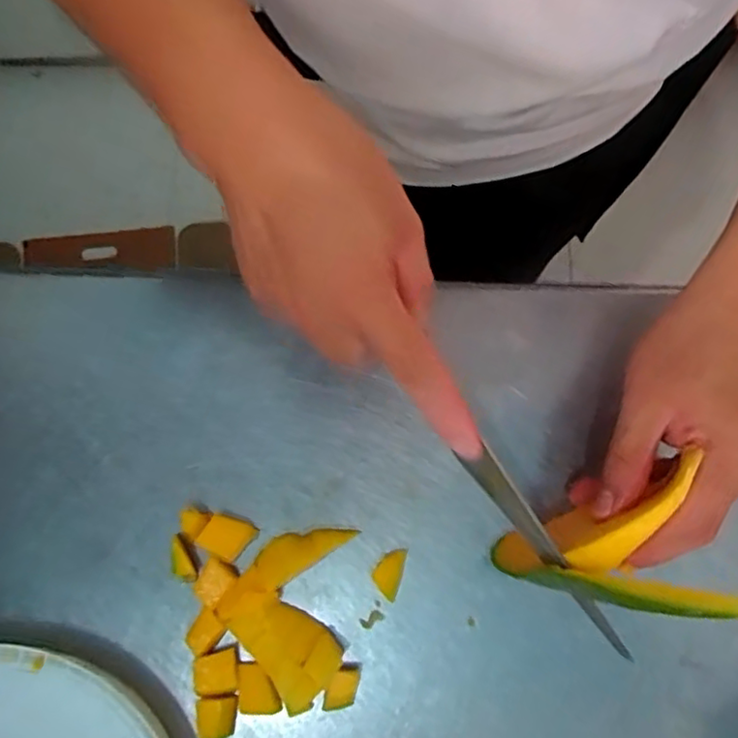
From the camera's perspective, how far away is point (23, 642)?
323 millimetres

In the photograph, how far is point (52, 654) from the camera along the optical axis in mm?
319

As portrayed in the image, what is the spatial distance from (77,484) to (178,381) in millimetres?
77

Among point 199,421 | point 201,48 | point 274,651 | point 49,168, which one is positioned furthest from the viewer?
point 49,168

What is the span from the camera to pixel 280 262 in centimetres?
24.6

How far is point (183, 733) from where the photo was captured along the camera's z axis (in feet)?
1.046

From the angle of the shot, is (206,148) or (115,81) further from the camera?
(115,81)

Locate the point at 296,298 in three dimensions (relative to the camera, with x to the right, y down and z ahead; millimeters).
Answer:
(-29, -28, 253)

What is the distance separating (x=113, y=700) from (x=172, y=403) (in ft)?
0.503

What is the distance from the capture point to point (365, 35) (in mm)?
274

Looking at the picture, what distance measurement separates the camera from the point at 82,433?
1.162 ft

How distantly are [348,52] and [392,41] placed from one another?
0.022 m

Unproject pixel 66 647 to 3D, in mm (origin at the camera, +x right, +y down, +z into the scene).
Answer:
(-156, 144, 325)

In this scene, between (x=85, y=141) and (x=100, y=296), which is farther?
(x=85, y=141)

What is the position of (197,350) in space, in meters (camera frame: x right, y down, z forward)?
(-0.099, -0.011, 0.363)

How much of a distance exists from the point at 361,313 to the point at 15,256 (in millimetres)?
1228

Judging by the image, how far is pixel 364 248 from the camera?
0.775 feet

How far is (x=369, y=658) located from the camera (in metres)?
0.328

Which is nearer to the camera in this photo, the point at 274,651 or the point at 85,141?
the point at 274,651

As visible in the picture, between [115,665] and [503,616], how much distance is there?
203 millimetres

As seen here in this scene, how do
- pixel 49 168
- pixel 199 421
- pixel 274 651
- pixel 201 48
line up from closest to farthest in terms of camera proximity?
pixel 201 48
pixel 274 651
pixel 199 421
pixel 49 168

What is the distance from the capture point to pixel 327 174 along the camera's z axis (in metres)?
0.231

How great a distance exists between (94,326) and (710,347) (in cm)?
32.1
